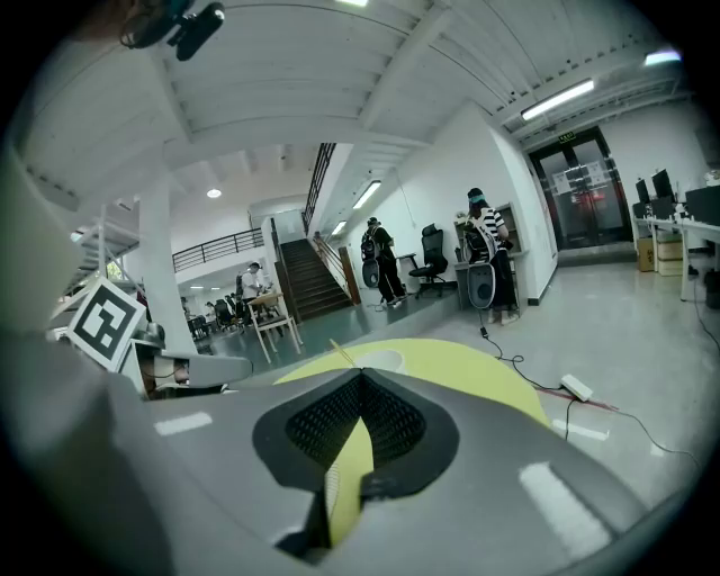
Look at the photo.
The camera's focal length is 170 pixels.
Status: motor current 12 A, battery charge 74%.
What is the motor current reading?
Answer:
The motor current is 12 A.
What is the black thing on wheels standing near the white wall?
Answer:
An office chair
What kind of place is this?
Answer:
An indoor office or workshop space
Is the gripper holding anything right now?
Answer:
No, nothing
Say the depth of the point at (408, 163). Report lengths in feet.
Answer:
About 9.6 ft
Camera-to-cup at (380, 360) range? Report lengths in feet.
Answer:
About 1.1 ft
